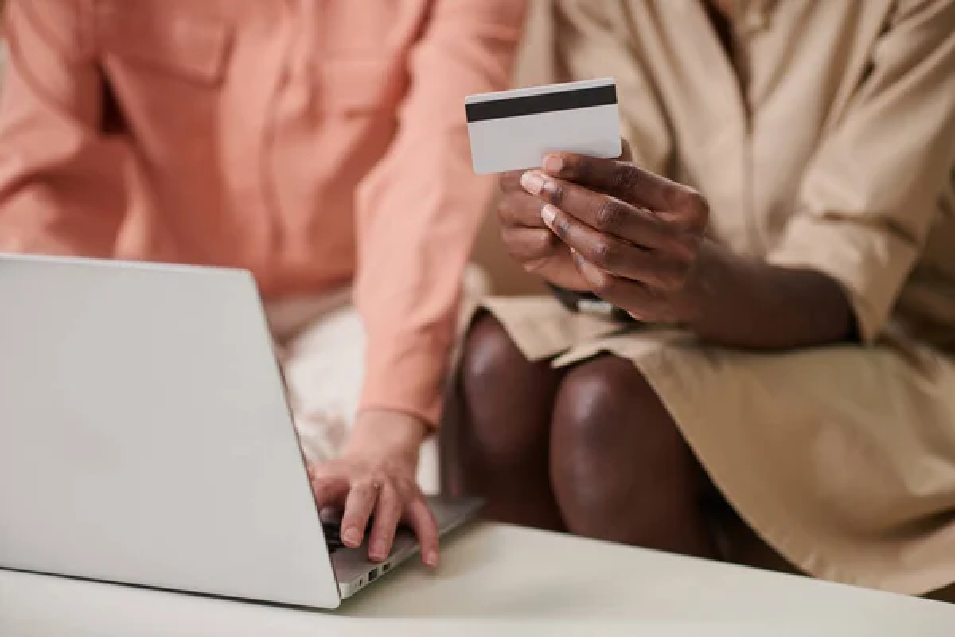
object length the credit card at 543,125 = 8.4 cm
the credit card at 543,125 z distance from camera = 97.7 cm
